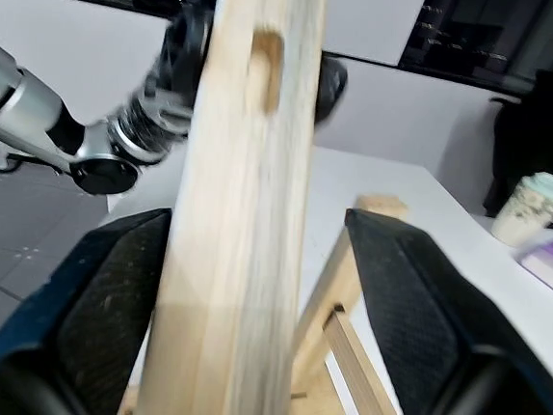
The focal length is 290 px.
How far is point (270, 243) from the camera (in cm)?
8.5
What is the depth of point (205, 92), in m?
0.099
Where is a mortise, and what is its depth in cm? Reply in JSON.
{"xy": [263, 82], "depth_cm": 10.2}
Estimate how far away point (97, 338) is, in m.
0.060
